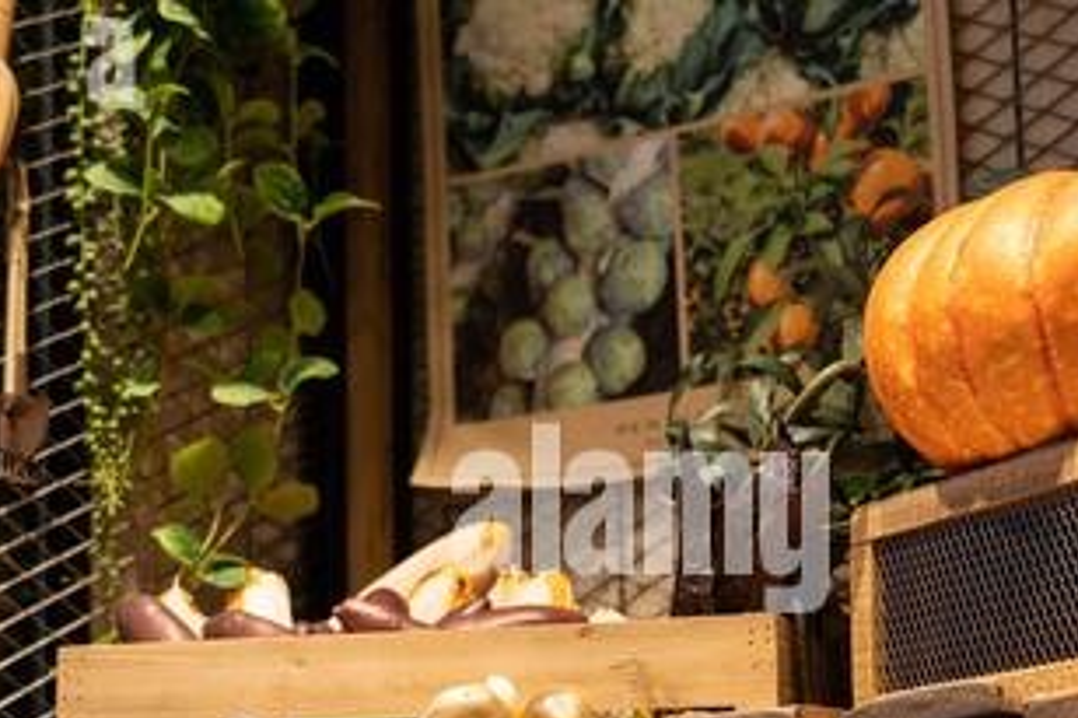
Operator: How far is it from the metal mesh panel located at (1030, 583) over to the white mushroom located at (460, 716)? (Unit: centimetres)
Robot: The metal mesh panel located at (1030, 583) and the white mushroom located at (460, 716) are 35 cm apart.
